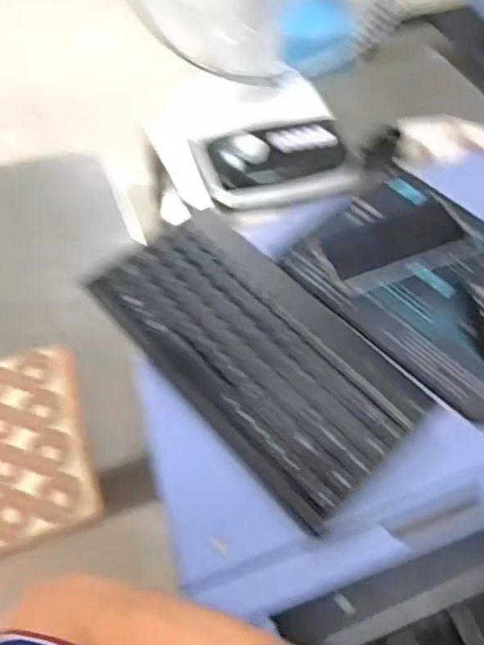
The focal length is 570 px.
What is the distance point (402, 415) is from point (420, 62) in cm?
94.1

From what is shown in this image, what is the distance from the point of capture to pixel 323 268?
55.4 centimetres

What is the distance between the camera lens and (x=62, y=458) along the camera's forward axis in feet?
2.28

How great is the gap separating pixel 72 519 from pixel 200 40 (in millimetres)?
678

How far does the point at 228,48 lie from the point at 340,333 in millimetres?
578

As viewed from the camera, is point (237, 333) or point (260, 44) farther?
point (260, 44)

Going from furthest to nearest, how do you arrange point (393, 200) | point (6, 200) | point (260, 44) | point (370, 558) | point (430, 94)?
point (430, 94) → point (6, 200) → point (260, 44) → point (393, 200) → point (370, 558)

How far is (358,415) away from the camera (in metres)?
0.46

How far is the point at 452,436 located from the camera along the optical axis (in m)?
0.48

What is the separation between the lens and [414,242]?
1.888 feet

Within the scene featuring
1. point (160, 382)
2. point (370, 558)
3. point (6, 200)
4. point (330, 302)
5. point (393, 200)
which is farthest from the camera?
point (6, 200)

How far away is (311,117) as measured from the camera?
1068 mm

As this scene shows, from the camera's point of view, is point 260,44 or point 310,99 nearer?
point 260,44

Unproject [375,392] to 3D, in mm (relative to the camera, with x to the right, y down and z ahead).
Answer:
(109, 57, 465)

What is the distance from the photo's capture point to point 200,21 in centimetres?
81.4

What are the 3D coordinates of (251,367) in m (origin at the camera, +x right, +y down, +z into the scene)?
(0.008, 0.037, 0.470)

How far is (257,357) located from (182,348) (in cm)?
6.4

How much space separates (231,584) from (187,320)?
209 mm

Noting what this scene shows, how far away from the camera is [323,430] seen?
1.464 ft

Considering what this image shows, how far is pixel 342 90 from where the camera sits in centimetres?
112.2

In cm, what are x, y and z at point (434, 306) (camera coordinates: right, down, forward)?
(18.3, -1.5, 54.3)

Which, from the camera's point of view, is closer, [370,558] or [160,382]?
[370,558]

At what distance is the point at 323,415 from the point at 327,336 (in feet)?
0.24
